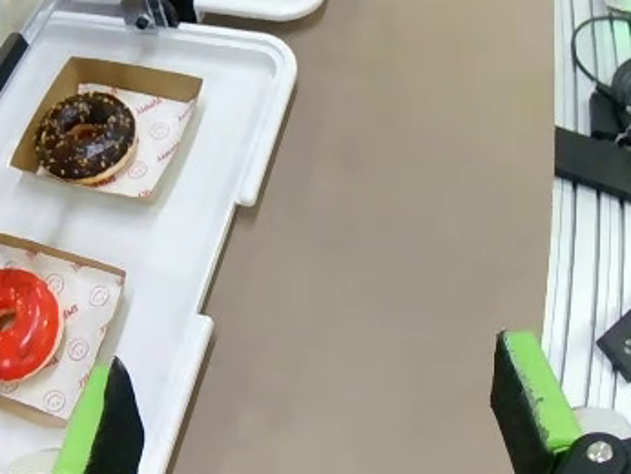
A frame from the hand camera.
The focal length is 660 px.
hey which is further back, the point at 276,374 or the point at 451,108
point at 451,108
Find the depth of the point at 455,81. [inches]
23.7
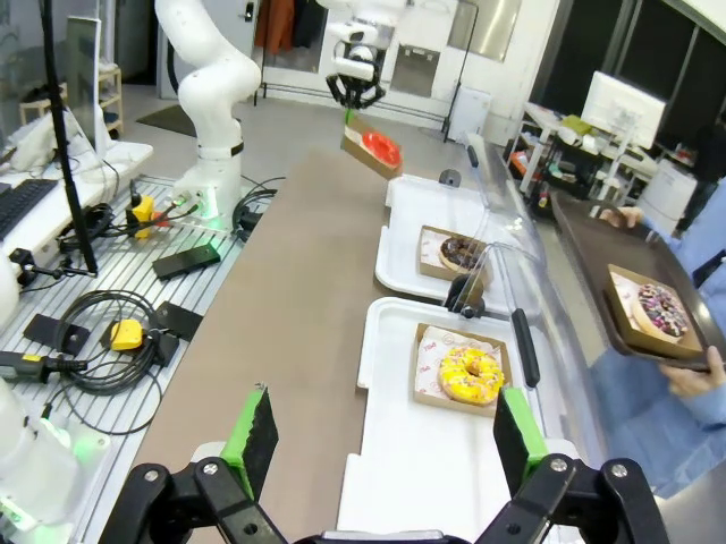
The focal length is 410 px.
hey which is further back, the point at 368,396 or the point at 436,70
point at 436,70
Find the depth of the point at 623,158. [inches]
109.0
